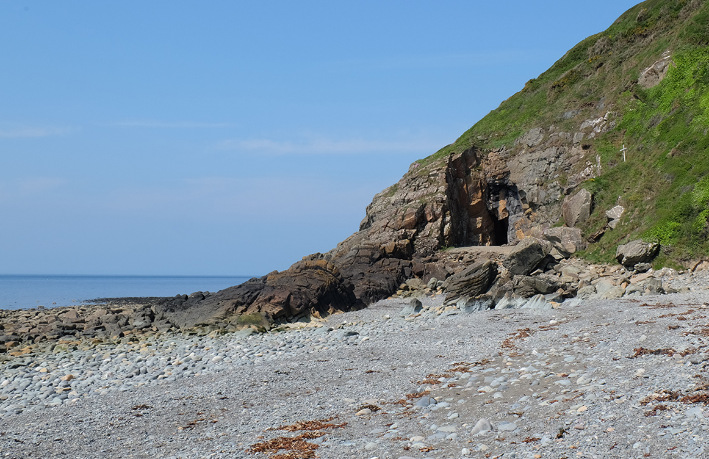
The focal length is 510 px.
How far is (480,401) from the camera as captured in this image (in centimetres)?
873

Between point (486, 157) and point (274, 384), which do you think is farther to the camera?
point (486, 157)

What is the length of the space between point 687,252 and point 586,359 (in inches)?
634

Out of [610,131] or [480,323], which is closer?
[480,323]

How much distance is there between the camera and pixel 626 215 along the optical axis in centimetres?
2847

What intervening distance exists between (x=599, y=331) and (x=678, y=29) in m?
31.6

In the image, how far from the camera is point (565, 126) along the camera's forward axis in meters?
39.9

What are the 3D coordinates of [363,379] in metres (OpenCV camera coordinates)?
(0.22, 3.48, 11.83)

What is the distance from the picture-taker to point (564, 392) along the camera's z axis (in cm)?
830

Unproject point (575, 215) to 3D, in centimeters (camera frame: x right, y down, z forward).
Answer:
(1390, -86, 3216)

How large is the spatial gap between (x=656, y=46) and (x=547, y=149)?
10.1m

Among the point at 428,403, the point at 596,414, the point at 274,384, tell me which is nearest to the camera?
the point at 596,414

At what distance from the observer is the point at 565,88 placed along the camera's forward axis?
143ft

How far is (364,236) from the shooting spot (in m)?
39.1

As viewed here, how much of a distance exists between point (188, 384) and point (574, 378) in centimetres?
928

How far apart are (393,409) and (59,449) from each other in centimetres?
591

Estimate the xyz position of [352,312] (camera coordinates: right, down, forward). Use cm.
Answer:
(-11, 444, 2747)

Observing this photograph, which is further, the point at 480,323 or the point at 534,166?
the point at 534,166

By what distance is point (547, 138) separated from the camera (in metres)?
40.7

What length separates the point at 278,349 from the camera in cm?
1703

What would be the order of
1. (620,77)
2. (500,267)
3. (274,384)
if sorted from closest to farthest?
(274,384) → (500,267) → (620,77)

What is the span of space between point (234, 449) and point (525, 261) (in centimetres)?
2303

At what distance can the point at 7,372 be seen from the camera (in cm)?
1722
